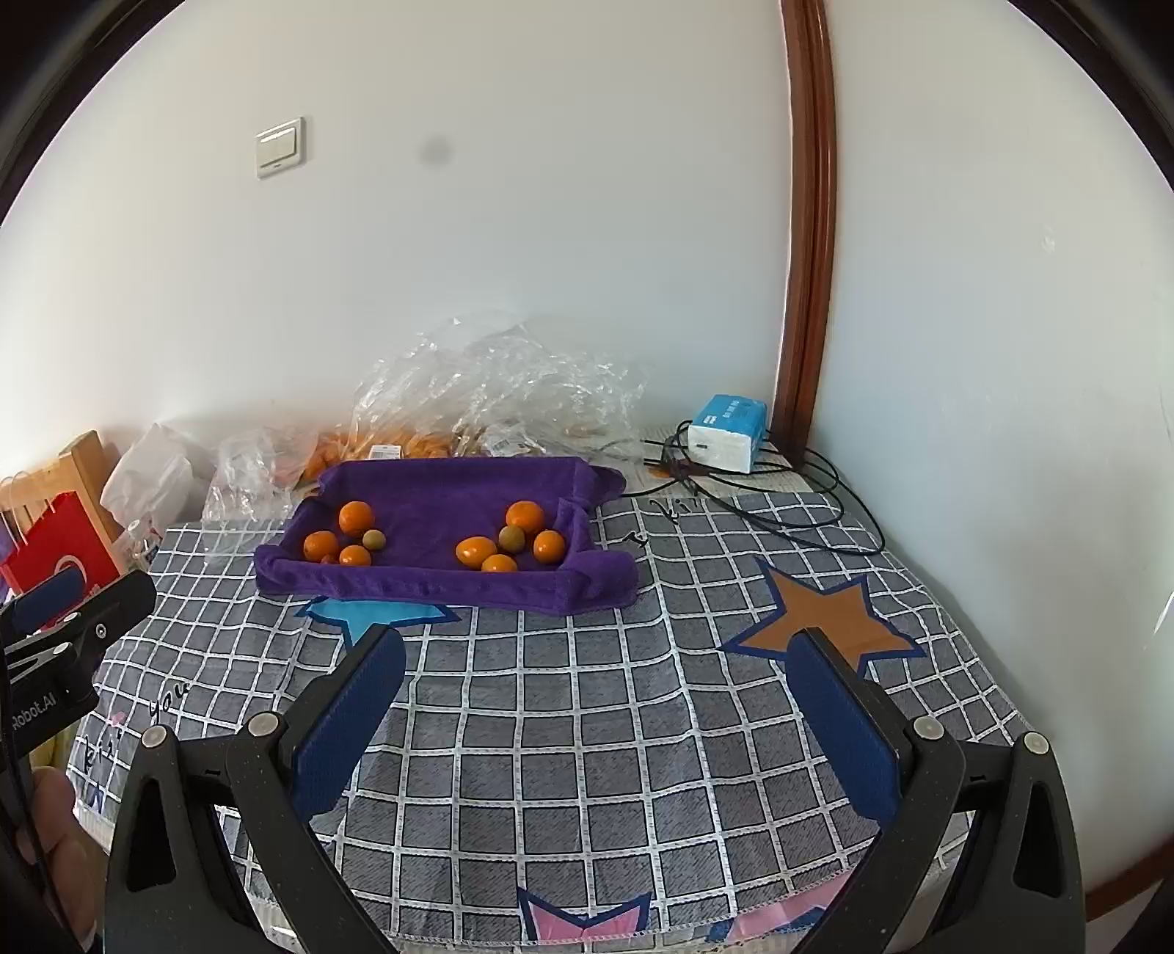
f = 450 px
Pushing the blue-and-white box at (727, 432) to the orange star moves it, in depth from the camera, closer
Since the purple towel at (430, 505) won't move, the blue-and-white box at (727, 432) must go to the left in the image to meet it.
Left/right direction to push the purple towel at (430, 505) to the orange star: right.
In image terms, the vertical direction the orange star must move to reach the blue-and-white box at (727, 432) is up.
